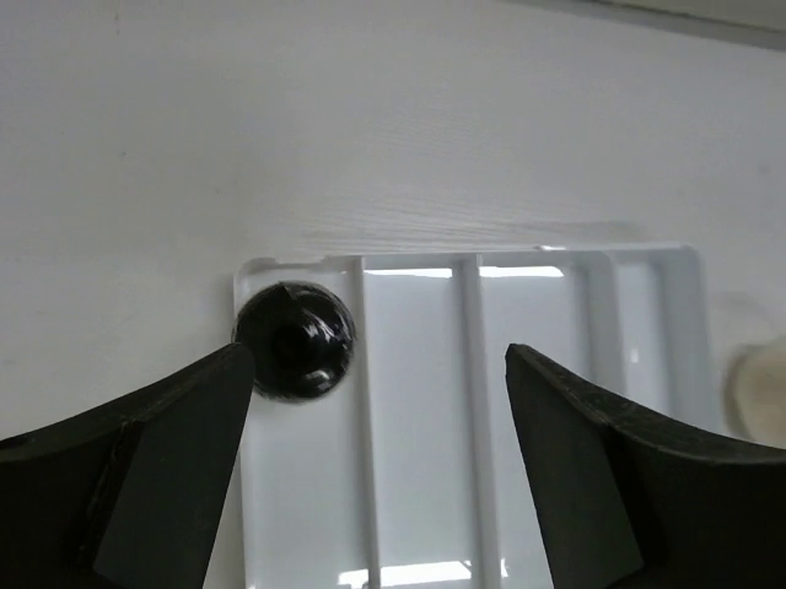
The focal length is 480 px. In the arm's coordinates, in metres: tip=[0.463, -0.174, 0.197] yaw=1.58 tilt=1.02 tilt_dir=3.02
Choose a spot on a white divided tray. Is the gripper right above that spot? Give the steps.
White divided tray: pixel (386, 484)
Spot straight below the gripper: (350, 356)
Error right in the picture: about 0.036 m
Error up in the picture: about -0.087 m
Picture right, in the arm's axes = (cos(yaw), sin(yaw)) = (cos(1.58), sin(1.58)) = (-0.009, 1.000)
Picture up, in the arm's axes = (-sin(yaw), cos(yaw)) = (-1.000, -0.009)
Move = error right * picture right + error up * picture up = 0.036 * (-0.009, 1.000) + (-0.087) * (-1.000, -0.009) = (0.087, 0.037) m
New position = tip + move = (0.463, -0.174) + (0.087, 0.037) = (0.550, -0.137) m
Distance to move = sqrt(0.087^2 + 0.037^2) = 0.095 m
Lined up (within 0.02 m)? 0.095 >= 0.02, so no
